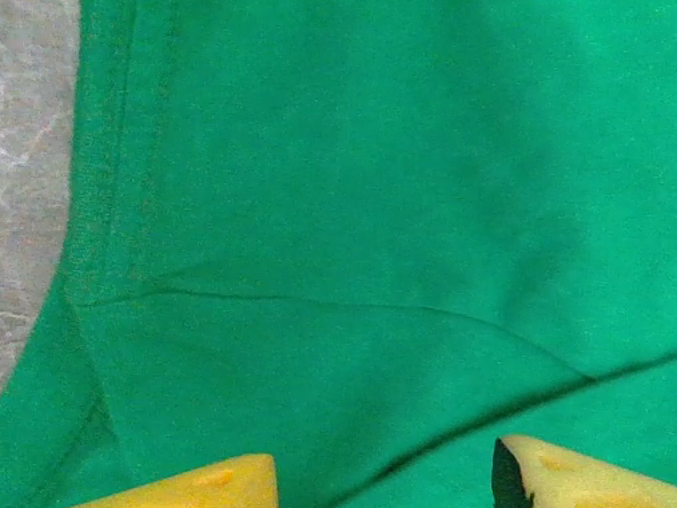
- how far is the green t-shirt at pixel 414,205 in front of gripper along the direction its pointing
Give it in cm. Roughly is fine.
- 5 cm
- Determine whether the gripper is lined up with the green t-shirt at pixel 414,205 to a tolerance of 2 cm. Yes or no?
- No
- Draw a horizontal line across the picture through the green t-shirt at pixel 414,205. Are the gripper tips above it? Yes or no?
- No
